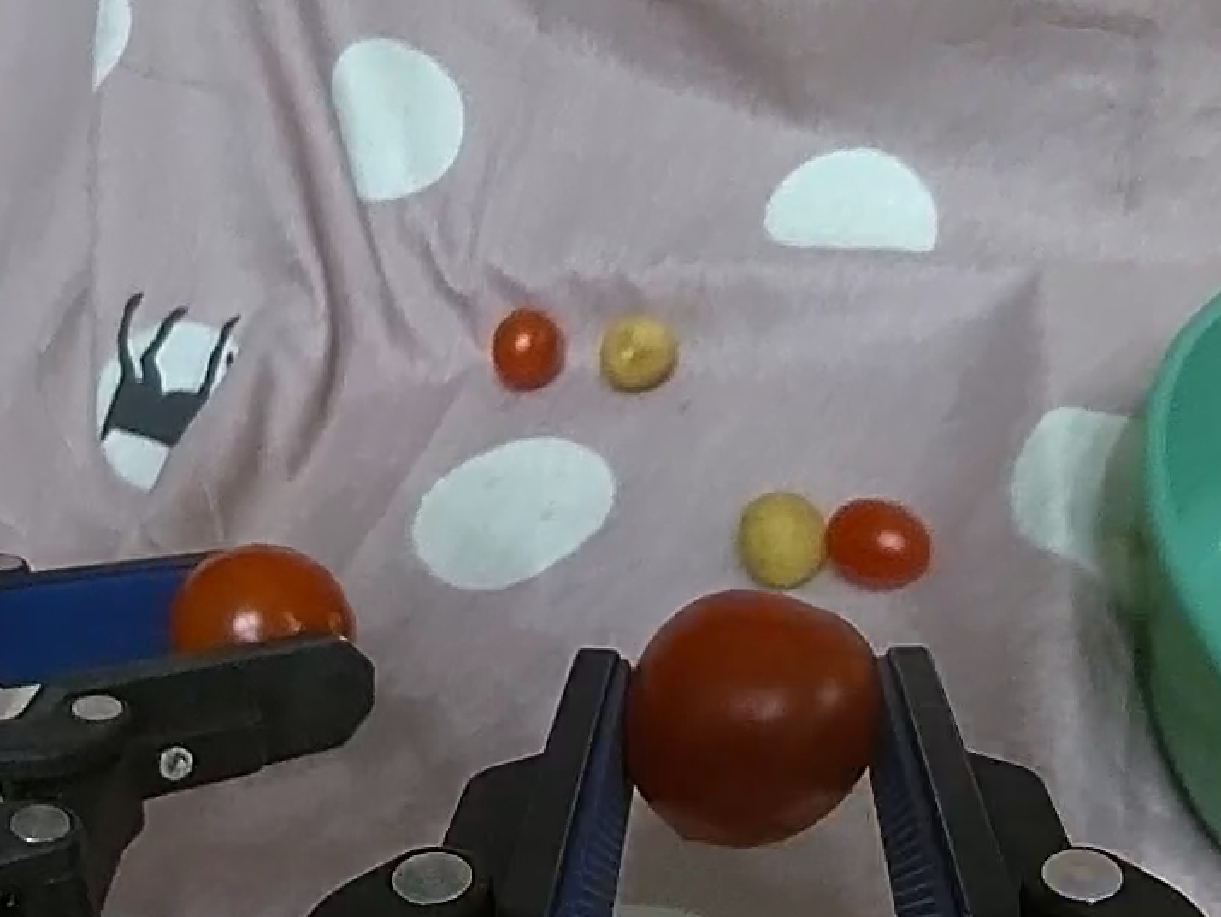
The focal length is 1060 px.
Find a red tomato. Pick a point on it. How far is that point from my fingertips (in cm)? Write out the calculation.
Where the fingertips would meet: pixel (761, 696), depth ≈ 12.9 cm
Red tomato: pixel (753, 712), depth ≈ 10.6 cm
Ahead = object depth − fingertip depth = 10.6 − 12.9 = -2.3 cm
Right of the fingertips ≈ -0.1 cm
Down from the fingertips ≈ -0.5 cm
Distance = √(ahead² + right² + down²) = √((-2.3)² + (-0.1)² + (-0.5)²) = 2.4 cm
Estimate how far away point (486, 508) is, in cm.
34.3
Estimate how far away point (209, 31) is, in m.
0.409
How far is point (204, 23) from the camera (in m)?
0.409
